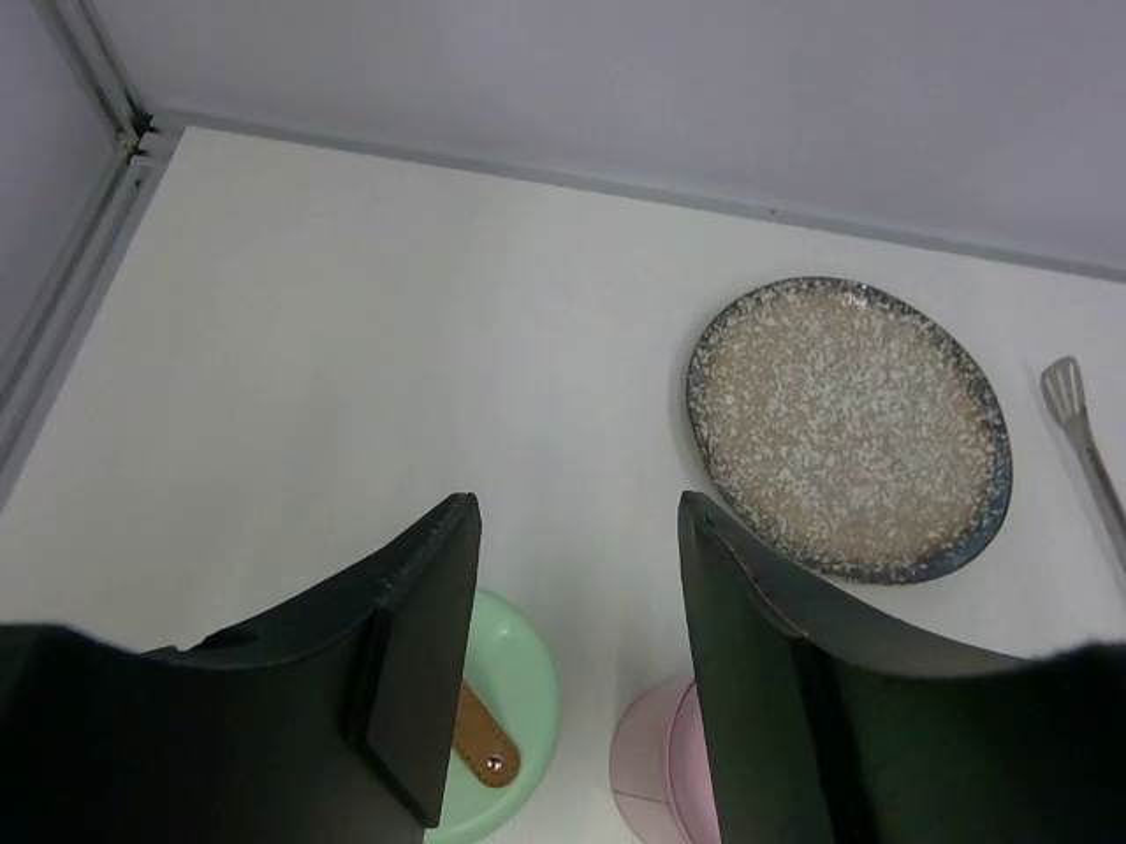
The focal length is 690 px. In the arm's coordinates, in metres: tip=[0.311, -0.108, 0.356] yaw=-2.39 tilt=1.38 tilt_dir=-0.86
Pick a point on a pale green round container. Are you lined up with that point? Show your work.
Pale green round container: at (511, 669)
Spot straight below the gripper: (510, 653)
Offset right in the image ≈ 0.000 m
Offset up in the image ≈ -0.007 m
Image right, in the arm's axes = (cos(yaw), sin(yaw)) = (cos(-2.39), sin(-2.39)) = (-0.731, -0.683)
Image up, in the arm's axes = (-sin(yaw), cos(yaw)) = (0.683, -0.731)
Move = offset right * image right + offset up * image up = 0.000 * (-0.731, -0.683) + (-0.007) * (0.683, -0.731) = (-0.005, 0.005) m
Goal = tip + move = (0.311, -0.108) + (-0.005, 0.005) = (0.306, -0.103) m
Distance to move = sqrt((-0.005)^2 + 0.005^2) = 0.007 m
Lined up (within 0.02 m)? 0.007 < 0.02, so yes
